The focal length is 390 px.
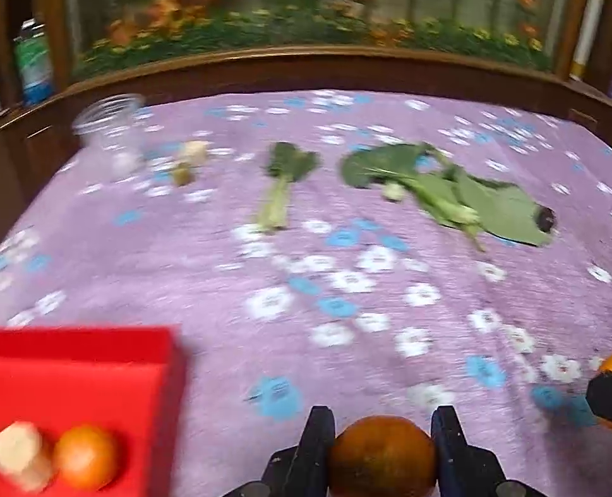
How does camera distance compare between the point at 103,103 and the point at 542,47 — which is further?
the point at 542,47

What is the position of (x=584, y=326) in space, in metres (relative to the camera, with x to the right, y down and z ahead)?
(0.198, 0.050, 0.222)

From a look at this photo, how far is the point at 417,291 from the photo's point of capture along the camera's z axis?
0.25 m

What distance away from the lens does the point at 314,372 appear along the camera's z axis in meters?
0.21

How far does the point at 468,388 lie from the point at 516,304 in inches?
3.31

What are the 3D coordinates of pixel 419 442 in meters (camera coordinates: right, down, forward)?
(0.030, 0.053, 0.094)

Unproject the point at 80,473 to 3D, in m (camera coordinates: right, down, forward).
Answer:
(-0.116, 0.099, 0.142)

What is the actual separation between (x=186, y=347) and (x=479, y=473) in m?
0.19

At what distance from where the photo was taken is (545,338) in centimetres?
21.6

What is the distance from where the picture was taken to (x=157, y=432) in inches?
6.05

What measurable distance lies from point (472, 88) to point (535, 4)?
45.9cm

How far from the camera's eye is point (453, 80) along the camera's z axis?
116.7 centimetres

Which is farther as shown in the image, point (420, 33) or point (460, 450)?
point (420, 33)

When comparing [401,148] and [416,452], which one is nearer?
[416,452]

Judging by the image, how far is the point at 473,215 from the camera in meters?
0.30

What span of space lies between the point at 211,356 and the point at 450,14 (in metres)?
1.37

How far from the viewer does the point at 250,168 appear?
1.325ft

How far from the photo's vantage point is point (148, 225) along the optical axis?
1.094 ft

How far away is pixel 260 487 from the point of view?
0.07 m

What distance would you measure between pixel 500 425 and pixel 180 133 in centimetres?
50.7

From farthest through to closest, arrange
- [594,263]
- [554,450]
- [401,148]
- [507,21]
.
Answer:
[507,21] → [401,148] → [594,263] → [554,450]

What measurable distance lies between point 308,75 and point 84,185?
0.93m

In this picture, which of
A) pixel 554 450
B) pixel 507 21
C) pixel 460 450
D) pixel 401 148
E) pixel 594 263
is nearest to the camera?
pixel 460 450
